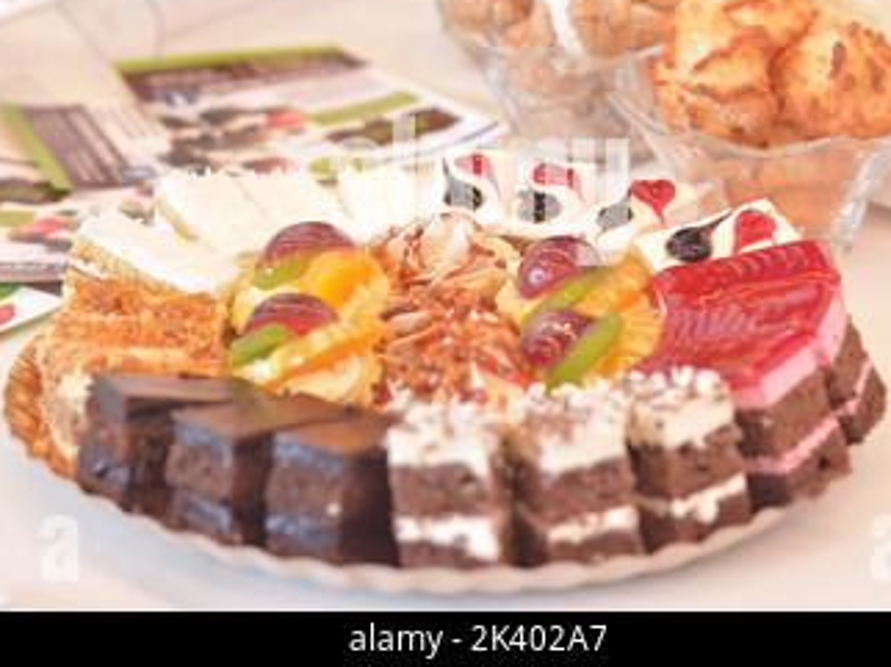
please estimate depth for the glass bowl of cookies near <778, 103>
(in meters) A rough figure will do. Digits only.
1.38
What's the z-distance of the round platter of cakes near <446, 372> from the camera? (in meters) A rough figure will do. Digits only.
1.17
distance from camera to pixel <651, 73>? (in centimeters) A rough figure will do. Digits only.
144
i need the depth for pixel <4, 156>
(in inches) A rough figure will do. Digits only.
60
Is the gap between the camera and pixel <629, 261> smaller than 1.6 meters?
yes
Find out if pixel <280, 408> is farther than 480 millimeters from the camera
yes
